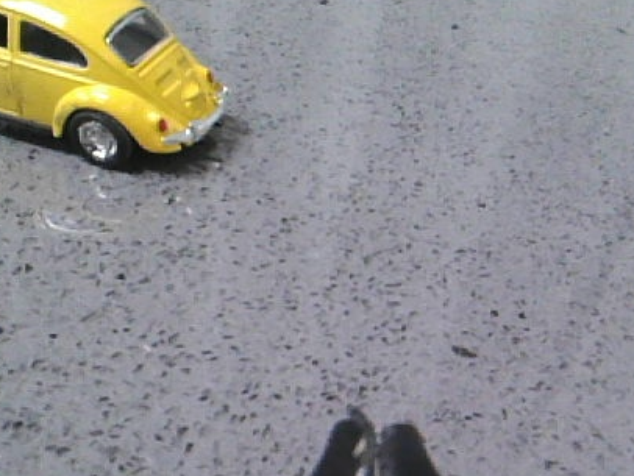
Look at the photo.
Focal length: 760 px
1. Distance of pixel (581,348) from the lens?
18.9 cm
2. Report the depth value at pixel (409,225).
22.3 cm
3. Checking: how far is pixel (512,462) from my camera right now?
15.8 cm
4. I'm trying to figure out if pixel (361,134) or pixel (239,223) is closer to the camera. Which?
pixel (239,223)
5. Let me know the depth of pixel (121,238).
20.3 cm
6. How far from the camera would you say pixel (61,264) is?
19.3 cm
